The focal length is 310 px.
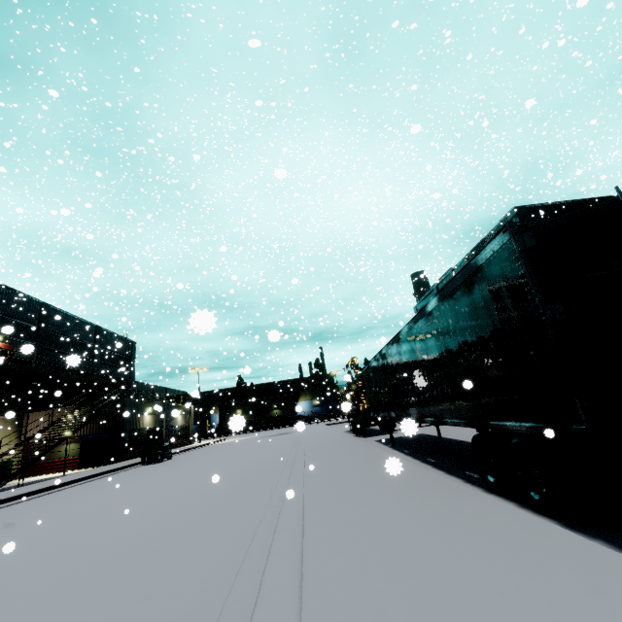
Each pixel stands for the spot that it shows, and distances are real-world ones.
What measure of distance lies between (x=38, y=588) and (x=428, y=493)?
213 inches

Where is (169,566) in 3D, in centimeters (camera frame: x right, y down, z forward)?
(-186, 336, 410)

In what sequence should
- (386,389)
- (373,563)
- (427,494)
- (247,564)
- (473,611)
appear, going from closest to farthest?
(473,611) → (373,563) → (247,564) → (427,494) → (386,389)

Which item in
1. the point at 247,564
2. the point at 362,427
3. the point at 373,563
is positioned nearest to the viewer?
the point at 373,563

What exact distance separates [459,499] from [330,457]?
6.40 meters

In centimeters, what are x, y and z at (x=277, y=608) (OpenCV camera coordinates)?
(-25, 220, 229)

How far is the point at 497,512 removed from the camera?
3566 mm

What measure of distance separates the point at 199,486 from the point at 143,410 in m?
23.8

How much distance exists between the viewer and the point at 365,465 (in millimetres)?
7805

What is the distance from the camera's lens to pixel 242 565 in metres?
3.62

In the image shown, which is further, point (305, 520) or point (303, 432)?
point (303, 432)

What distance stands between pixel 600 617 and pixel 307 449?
12.5 metres

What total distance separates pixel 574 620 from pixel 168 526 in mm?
6416

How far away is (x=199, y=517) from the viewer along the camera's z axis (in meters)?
6.30

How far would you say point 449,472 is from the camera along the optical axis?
7789 millimetres

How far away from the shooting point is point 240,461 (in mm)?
15352

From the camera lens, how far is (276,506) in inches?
233

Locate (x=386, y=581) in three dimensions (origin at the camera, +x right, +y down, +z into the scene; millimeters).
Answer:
(610, 2193, 2520)

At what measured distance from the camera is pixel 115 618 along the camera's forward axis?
10.1ft

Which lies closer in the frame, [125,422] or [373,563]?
[373,563]

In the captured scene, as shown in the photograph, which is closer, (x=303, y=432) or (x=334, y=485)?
(x=334, y=485)

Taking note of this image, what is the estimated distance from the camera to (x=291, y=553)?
3.20 metres

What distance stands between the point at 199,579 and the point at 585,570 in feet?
12.3
